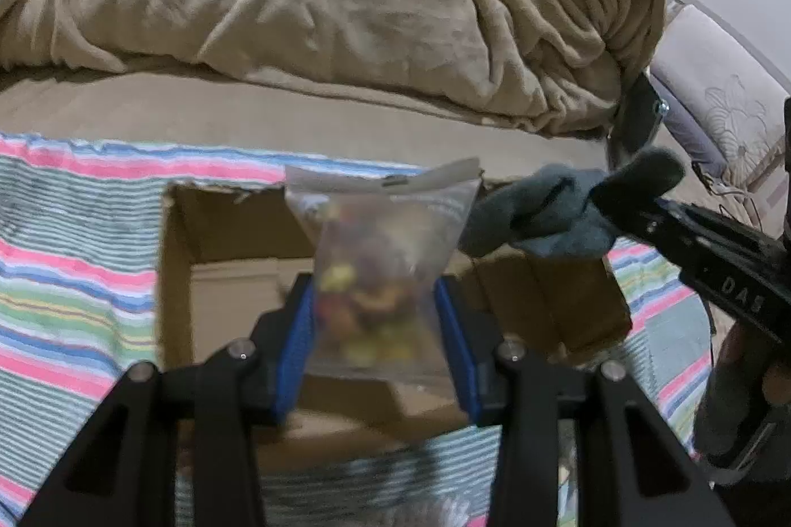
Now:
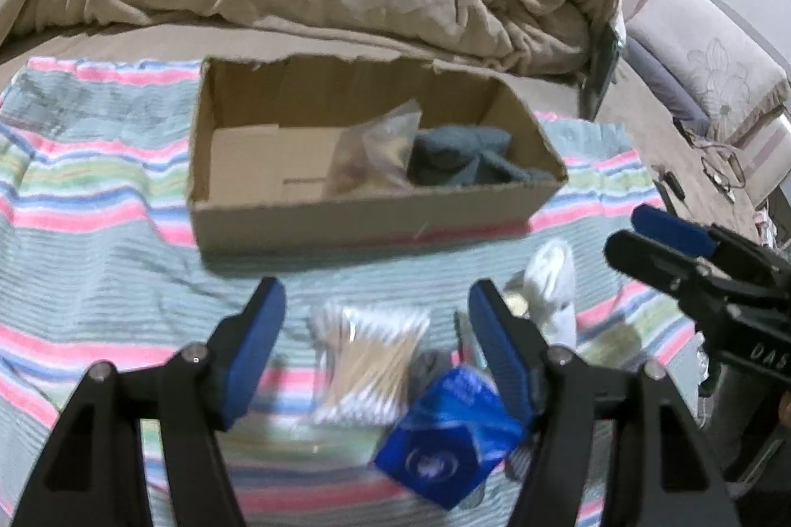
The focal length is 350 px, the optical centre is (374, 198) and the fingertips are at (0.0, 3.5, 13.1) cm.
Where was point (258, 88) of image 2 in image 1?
[246, 216]
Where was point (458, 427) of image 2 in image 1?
out of view
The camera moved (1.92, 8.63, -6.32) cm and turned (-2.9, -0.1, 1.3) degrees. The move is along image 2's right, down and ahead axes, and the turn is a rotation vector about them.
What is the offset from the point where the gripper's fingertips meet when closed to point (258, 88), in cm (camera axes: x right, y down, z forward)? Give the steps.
In image 1: (246, 216)
Lens distortion: too large to triangulate
Estimated depth ≈ 23.9 cm
Right of the camera ≈ -8.6 cm
Down from the camera ≈ -8.1 cm
Offset = (right, down, depth) − fingertips = (-8.6, -8.1, 23.9) − (0.0, 3.5, 13.1) = (-8.6, -11.6, 10.8) cm
Between the fingers? no
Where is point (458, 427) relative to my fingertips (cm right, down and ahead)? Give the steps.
In image 1: out of view, so can't triangulate
Estimated depth ≈ 14.5 cm
Right of the camera ≈ 4.3 cm
Down from the camera ≈ 11.6 cm
Offset = (right, down, depth) − fingertips = (4.3, 11.6, 14.5) − (0.0, 3.5, 13.1) = (4.3, 8.1, 1.4) cm
Between the fingers? no
